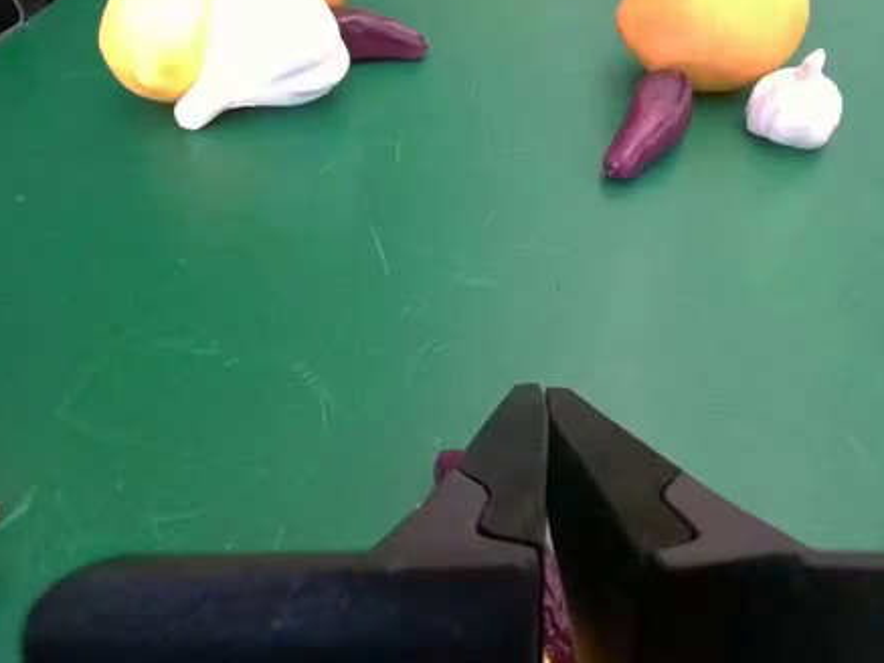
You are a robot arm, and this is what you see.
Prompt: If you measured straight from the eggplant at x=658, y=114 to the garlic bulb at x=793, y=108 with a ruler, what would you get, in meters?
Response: Close to 0.053 m.

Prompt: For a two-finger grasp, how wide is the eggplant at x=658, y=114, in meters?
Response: Best guess: 0.022 m.

